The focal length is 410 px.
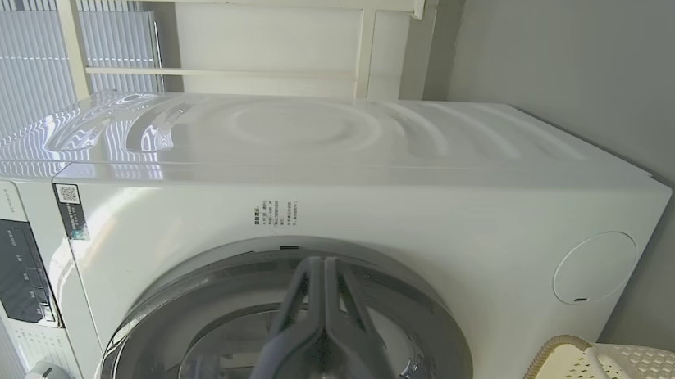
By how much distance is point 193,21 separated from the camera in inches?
41.43

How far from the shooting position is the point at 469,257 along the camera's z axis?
0.450m

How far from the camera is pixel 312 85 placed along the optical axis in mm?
1156

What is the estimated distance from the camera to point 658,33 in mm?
511

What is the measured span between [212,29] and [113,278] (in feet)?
2.744

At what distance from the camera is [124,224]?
0.394 metres

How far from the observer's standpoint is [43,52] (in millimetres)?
1059

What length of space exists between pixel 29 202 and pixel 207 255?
0.180 meters

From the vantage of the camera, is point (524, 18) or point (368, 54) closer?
point (524, 18)

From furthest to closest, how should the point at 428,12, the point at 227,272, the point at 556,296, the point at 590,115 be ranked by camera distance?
the point at 428,12, the point at 590,115, the point at 556,296, the point at 227,272

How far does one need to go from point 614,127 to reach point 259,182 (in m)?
0.497

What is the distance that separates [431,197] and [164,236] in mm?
280

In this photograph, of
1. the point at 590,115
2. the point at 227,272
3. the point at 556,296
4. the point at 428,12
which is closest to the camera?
the point at 227,272

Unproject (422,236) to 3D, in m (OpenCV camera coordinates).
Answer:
(0.090, 0.050, 0.435)

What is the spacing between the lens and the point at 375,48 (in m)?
1.155

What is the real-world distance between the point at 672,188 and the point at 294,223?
44.3cm

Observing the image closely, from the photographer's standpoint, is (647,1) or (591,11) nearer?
(647,1)

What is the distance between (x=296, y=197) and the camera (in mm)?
405

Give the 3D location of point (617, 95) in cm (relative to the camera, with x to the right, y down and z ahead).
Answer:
(38.2, -12.9, 57.1)

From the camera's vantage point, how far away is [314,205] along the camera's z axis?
0.412 meters

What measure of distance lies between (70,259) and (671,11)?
0.741 meters

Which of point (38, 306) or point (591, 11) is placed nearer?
point (38, 306)

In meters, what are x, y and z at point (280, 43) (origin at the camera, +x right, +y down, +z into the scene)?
(-0.156, -0.400, 1.102)
